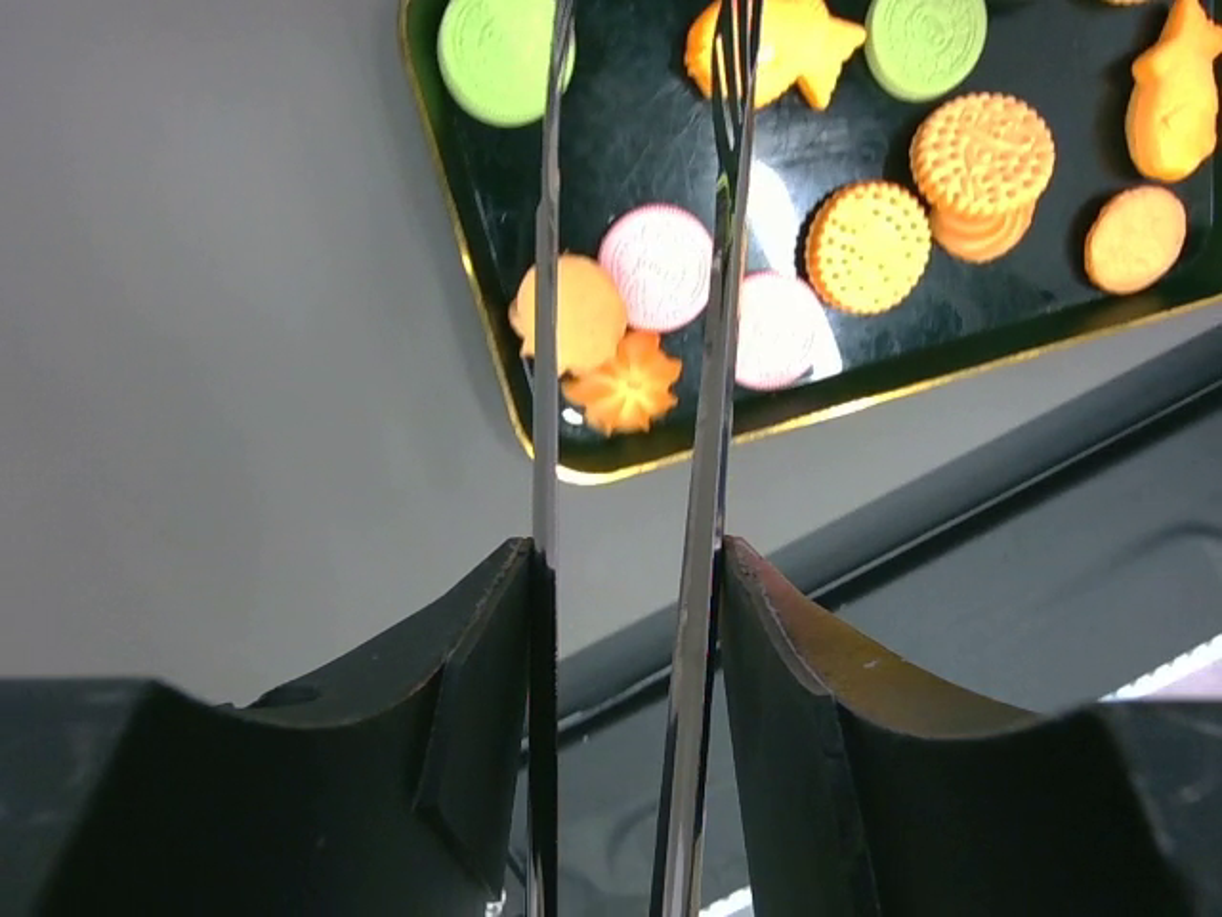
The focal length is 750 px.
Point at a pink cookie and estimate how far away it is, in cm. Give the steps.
Position in the image: (655, 253)
Endpoints: (635, 208), (690, 322)
Span in the image = sqrt((690 - 635)**2 + (322 - 208)**2) = 127 px
Actual span ~ 4.5 cm
Depth = focal length * actual span / span in the image = 750 * 4.5 / 127 = 26.6 cm
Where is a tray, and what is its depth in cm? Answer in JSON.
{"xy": [638, 125], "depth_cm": 26.4}
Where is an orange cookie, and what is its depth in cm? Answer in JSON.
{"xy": [1135, 239], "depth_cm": 29.8}
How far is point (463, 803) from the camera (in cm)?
8.7
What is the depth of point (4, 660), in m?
0.283
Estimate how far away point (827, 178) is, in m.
0.279
